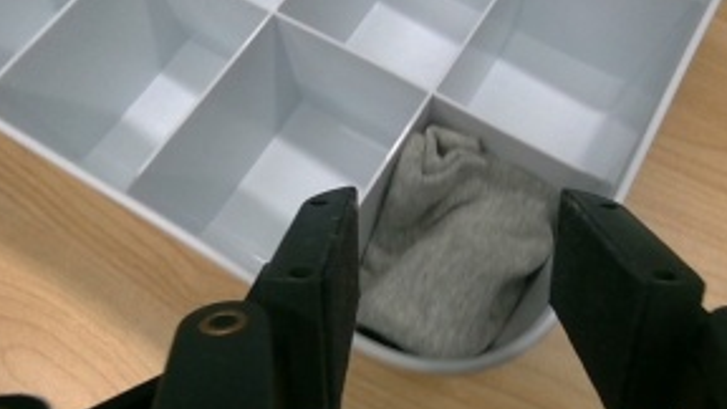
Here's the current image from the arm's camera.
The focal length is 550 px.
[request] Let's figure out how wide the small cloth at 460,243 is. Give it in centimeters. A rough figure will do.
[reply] 5
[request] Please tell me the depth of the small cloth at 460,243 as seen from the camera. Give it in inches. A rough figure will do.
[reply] 7
